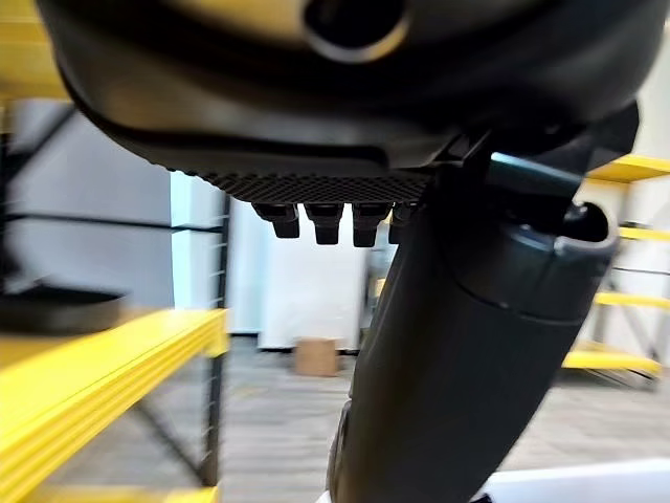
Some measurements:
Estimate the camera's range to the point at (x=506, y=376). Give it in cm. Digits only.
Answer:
7.5
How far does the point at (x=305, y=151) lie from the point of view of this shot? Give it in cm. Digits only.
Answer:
6.1
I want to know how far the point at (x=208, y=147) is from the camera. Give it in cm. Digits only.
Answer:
6.0
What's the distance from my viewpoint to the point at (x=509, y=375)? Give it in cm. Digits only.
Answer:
7.5
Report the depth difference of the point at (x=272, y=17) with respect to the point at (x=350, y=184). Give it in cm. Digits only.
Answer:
-4.1
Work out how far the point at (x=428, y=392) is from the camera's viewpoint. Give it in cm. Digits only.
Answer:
8.0
